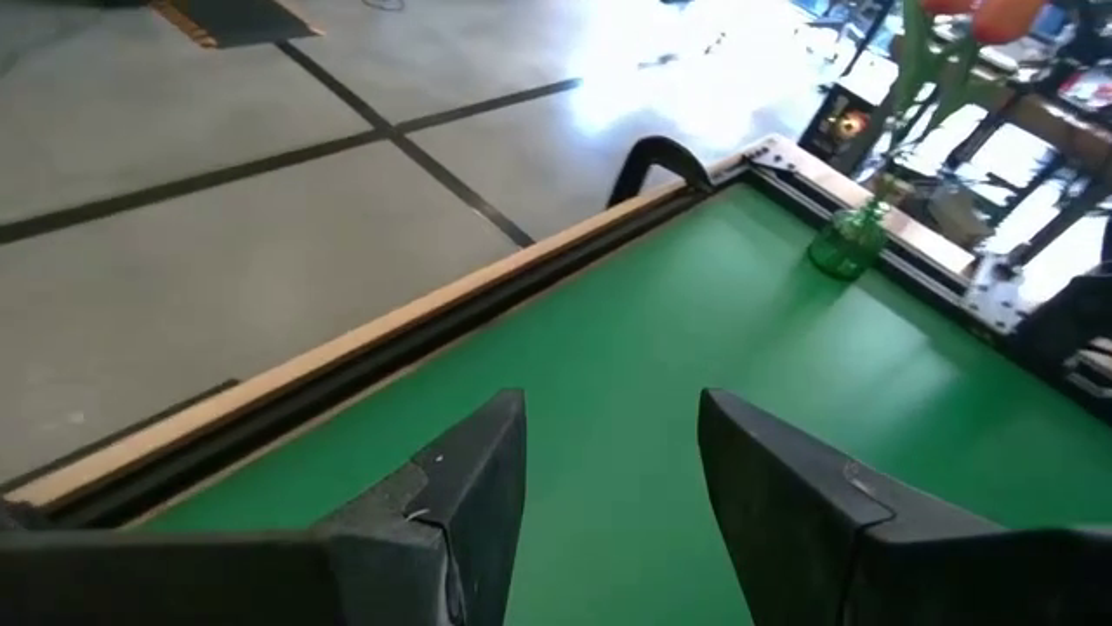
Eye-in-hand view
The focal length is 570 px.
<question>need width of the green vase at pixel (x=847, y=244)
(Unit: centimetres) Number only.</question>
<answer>7.6</answer>
